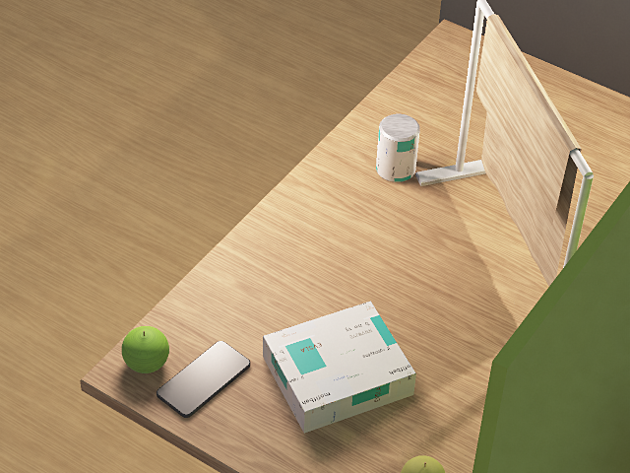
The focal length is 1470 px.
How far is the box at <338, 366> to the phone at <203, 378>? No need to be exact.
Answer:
0.2 m
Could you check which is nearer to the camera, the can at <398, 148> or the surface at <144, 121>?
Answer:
the can at <398, 148>
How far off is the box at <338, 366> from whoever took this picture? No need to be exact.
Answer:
2.3 m
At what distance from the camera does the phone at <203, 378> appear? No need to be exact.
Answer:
2.4 m
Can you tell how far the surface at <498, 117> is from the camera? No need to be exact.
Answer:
2.4 m
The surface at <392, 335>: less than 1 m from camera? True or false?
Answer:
false
